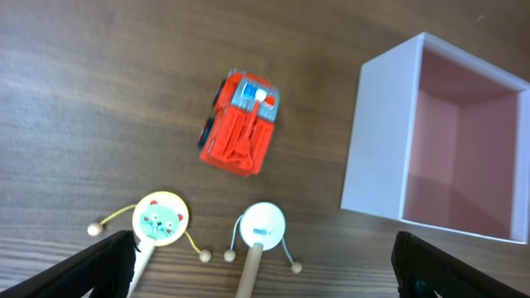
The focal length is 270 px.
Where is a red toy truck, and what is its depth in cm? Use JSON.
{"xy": [236, 133], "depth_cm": 22.3}
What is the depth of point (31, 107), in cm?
23.3
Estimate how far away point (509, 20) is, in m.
0.47
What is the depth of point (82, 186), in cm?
24.1
